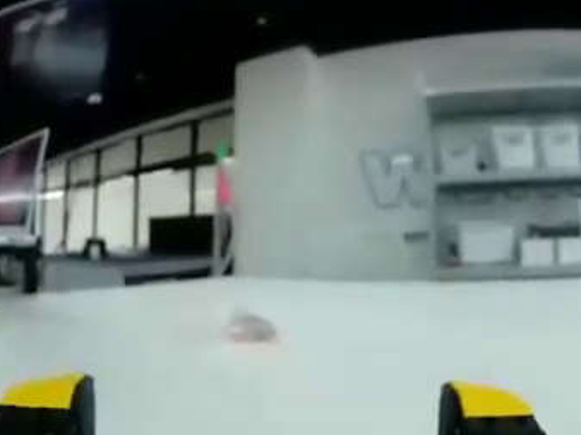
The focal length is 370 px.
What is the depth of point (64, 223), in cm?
513.0
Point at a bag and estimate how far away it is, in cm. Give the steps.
Position in the image: (247, 329)
Edge pixels: (227, 327), (275, 327)
Apparent size = 275 - 227 = 48 px
Actual size: about 6.4 cm
Distance from the camera = focal length * actual size / apparent size = 370 * 6.4 / 48 = 49.3 cm
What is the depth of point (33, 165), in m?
0.699
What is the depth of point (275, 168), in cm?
300.2
